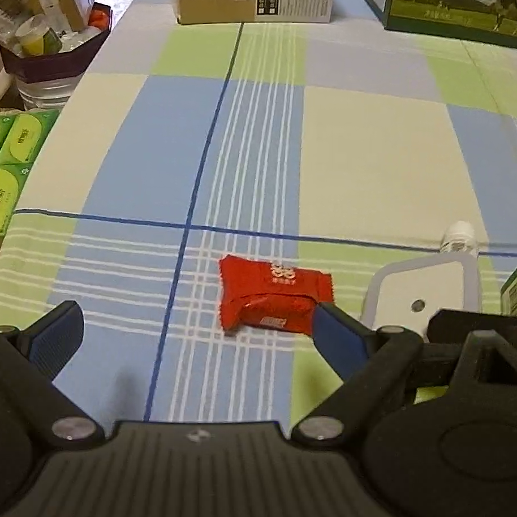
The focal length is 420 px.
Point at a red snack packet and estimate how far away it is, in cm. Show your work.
Location: (261, 293)
Edge pixels: (274, 328), (277, 263)
Span in pixels = √((277 − 274)² + (328 − 263)²) = 65 px
True span ≈ 3.5 cm
Depth = focal length × true span ÷ span in pixels = 420 × 3.5 ÷ 65 = 22.6 cm
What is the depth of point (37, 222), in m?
0.282
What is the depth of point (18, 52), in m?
0.881
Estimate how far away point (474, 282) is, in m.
0.175
